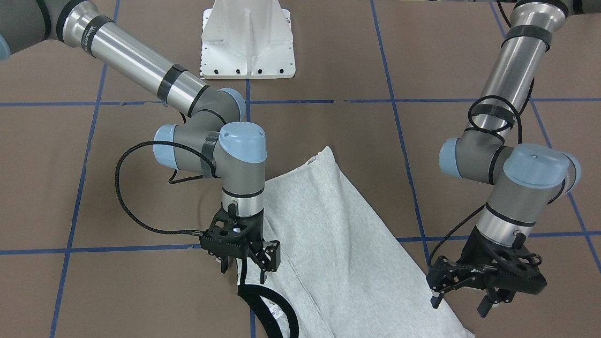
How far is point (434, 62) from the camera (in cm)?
108.6
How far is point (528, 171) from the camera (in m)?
0.533
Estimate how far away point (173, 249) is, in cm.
81.8
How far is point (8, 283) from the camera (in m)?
0.779
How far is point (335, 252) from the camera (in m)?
0.826
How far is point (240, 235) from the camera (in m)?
0.618
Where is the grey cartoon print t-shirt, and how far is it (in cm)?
(357, 314), 77.0 cm
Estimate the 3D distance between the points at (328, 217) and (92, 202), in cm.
54.6
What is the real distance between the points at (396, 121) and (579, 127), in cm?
50.8
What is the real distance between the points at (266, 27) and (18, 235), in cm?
78.4
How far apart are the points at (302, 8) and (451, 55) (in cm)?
47.5
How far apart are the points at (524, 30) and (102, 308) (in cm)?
99.9
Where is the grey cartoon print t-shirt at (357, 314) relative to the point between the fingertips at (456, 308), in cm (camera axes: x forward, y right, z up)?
7.4, -17.0, -3.5
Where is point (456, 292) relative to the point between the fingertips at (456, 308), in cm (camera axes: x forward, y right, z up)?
11.4, 5.5, 0.0
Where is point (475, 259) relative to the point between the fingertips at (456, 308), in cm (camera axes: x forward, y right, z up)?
-8.3, -0.8, 10.7
